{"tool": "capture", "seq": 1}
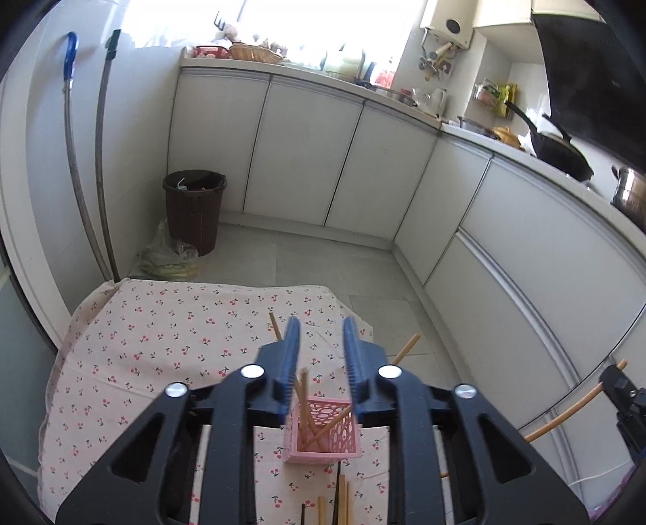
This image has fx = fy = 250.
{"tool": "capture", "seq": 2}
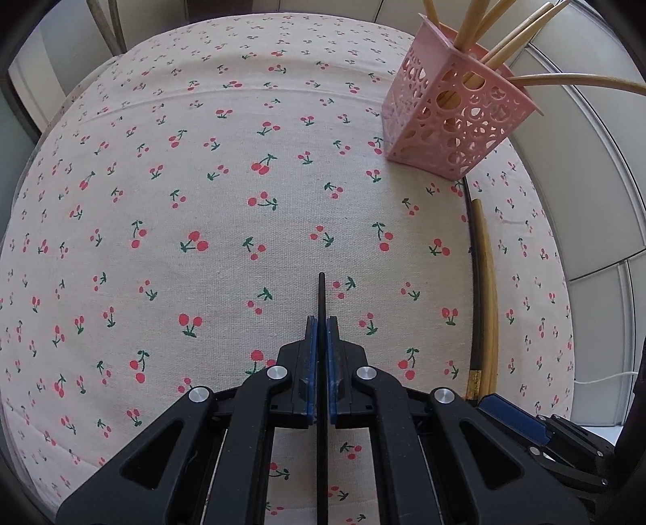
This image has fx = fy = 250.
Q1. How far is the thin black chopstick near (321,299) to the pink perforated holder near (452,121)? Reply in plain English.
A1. approx 13.2 centimetres

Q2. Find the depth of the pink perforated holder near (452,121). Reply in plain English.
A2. About 11.8 centimetres from the camera.

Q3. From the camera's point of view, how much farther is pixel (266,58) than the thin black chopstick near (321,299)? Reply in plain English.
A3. Around 5.0 centimetres, I think.

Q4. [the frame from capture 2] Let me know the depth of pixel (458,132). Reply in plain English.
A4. Around 12.6 centimetres.

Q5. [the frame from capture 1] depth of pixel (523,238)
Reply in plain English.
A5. Maybe 56.8 centimetres.

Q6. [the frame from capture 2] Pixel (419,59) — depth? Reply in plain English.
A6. Its depth is about 10.8 centimetres.

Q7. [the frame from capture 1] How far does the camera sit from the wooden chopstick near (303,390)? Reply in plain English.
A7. Close to 24.7 centimetres.

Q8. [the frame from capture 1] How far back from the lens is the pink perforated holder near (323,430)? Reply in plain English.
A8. 24.8 centimetres.

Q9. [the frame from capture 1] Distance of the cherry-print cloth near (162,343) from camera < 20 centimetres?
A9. No.

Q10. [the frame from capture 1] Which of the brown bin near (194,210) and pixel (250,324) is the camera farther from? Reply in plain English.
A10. Looks like the brown bin near (194,210).

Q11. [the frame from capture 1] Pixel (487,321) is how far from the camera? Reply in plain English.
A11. Roughly 66.6 centimetres.

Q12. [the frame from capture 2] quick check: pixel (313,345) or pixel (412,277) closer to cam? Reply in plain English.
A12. Pixel (313,345) is in front.

